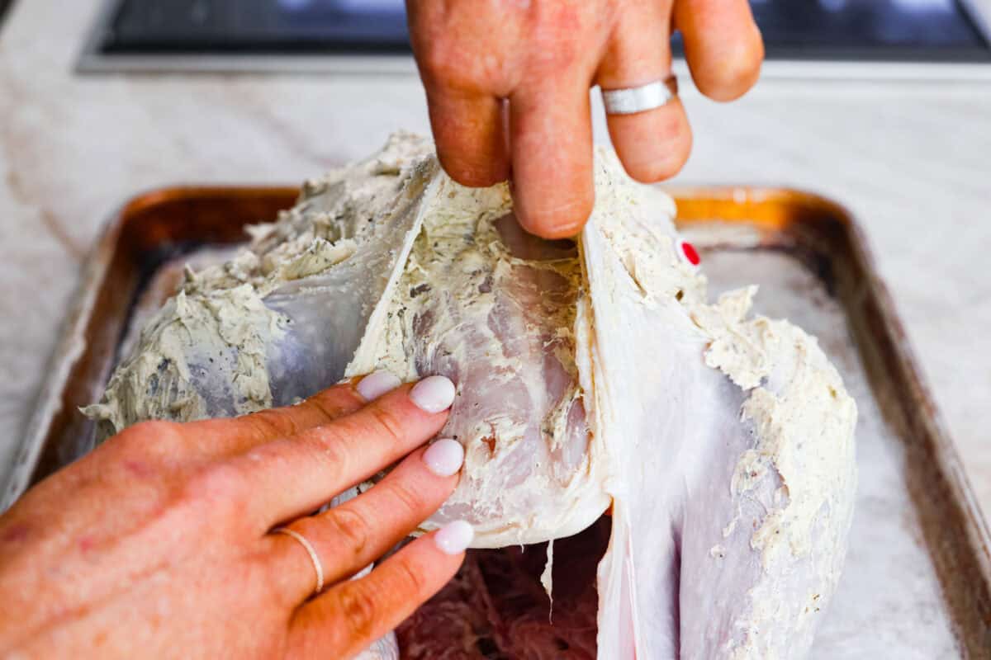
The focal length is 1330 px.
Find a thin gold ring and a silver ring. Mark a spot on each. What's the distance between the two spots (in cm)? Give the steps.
Thin gold ring: pixel (308, 551), depth ≈ 35.2 cm
Silver ring: pixel (640, 97), depth ≈ 34.1 cm
Offset across the image ≈ 14.7 cm
Depth offset = 35.2 - 34.1 = 1.1 cm
Total distance = sqrt(offset across the image^2 + depth offset^2) = sqrt(14.7^2 + 1.1^2) = 14.7 cm
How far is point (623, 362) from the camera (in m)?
0.40
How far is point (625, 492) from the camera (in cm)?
39.7
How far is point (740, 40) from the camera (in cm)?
33.5
